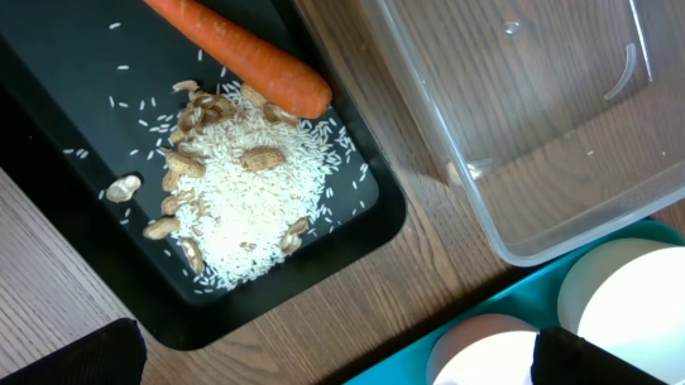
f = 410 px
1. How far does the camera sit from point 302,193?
28.2 centimeters
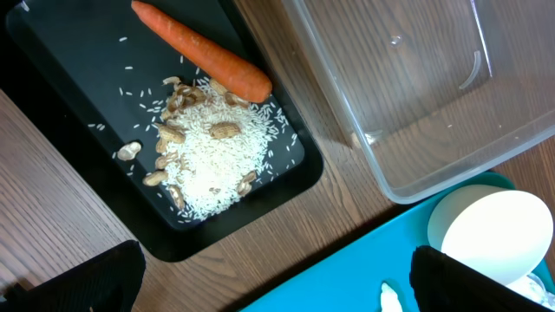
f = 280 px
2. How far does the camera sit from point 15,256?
29.6 centimeters
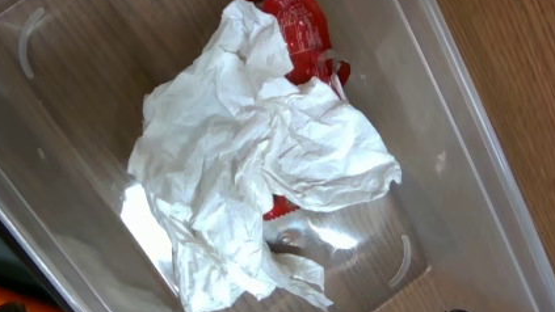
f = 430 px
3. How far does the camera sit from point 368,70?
28.2 centimeters
